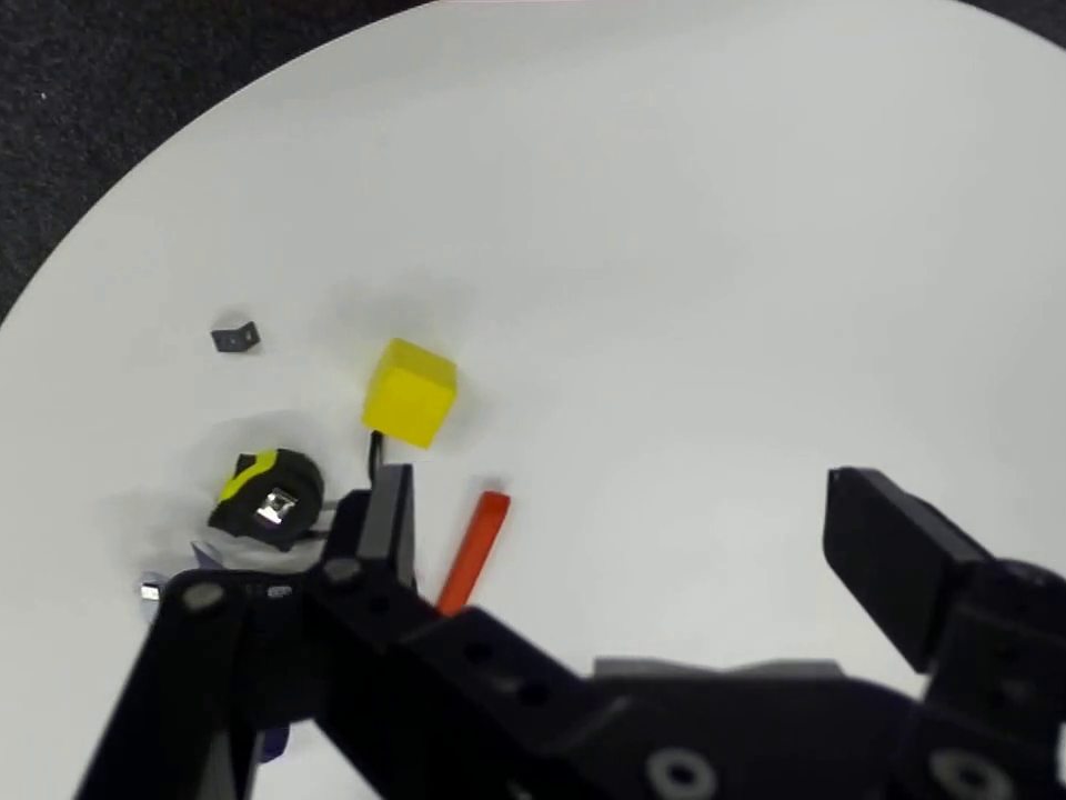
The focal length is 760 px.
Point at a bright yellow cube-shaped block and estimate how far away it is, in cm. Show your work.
Position in the image: (416, 376)
Edge pixels: (391, 435), (429, 351)
Span in the image = √((429 - 391)² + (435 - 351)²) = 92 px
True span ≈ 6.5 cm
Depth = focal length × true span / span in the image = 760 × 6.5 / 92 = 53.7 cm
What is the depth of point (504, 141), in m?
0.487
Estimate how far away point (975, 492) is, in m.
0.620
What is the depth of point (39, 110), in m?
1.134
